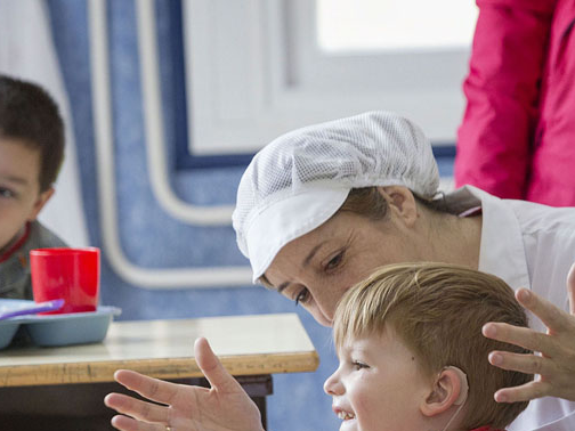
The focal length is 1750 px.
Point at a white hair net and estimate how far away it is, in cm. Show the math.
Location: (324, 178)
Edge pixels: (233, 221), (422, 132)
Span in pixels = sqrt((422 - 233)^2 + (221 - 132)^2) = 209 px
True span: about 19.6 cm
Distance = focal length * true span / span in pixels = 1750 * 19.6 / 209 = 164.1 cm
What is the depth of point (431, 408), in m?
1.391
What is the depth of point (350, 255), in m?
1.625
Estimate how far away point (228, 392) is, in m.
1.425
